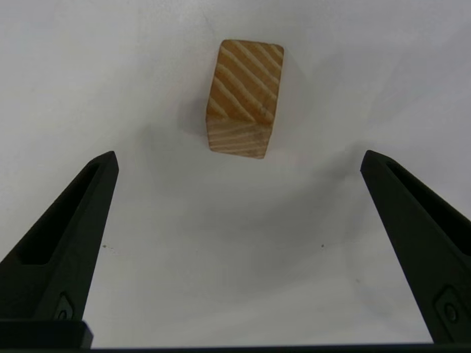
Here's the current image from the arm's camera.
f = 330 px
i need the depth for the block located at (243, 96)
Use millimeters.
I'd estimate 122 millimeters.
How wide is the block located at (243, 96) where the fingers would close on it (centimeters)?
Something like 2.5 centimeters.
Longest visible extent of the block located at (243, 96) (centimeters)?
Somewhere around 4.8 centimeters.
